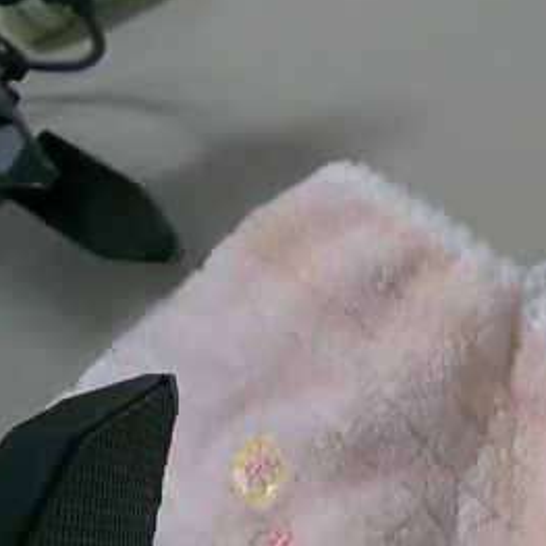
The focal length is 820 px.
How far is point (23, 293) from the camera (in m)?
0.284
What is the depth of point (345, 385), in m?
0.201
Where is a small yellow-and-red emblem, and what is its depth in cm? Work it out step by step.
Location: (258, 468)
Opposite edges: (236, 493), (278, 451)
Apparent size = √((278 - 236)² + (493 - 451)²) = 59 px
Physical size ≈ 1.4 cm
Distance = focal length · physical size / apparent size = 820 · 1.4 / 59 = 19.5 cm
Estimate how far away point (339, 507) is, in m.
0.183
